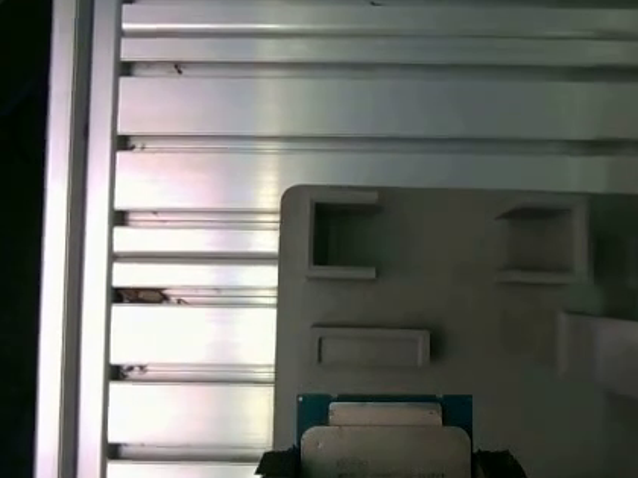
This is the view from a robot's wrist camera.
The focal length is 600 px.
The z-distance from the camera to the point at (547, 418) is 29 cm.
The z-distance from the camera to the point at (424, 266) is 30 cm.
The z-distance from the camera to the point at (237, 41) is 32 cm.
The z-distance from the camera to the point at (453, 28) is 31 cm.
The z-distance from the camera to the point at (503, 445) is 29 cm.
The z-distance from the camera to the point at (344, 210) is 29 cm.
